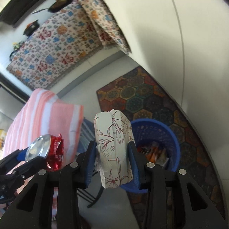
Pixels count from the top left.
<question>Which is nearer to us in this shot, the white floral tissue pack at (114, 146) or pixel (65, 95)?</question>
<answer>The nearer to the camera, of the white floral tissue pack at (114, 146) and pixel (65, 95), is the white floral tissue pack at (114, 146).</answer>
<question>Measure the straight-line distance from the blue basket at (172, 141) to the white floral tissue pack at (114, 146). Measure in inches. Round it.</question>
<answer>The vector from the blue basket at (172, 141) to the white floral tissue pack at (114, 146) has a length of 12 inches.</answer>
<question>How much deeper does pixel (132, 205) sit in the image than the blue basket at (172, 141)? Measure in inches. Round it.</question>
<answer>Pixel (132, 205) is more remote from the camera than the blue basket at (172, 141) by 4 inches.</answer>
<question>Estimate the distance from the camera to the patterned hexagon rug at (147, 95). Measure in inches. Round it.</question>
<answer>The range from the camera to the patterned hexagon rug at (147, 95) is 28 inches.</answer>
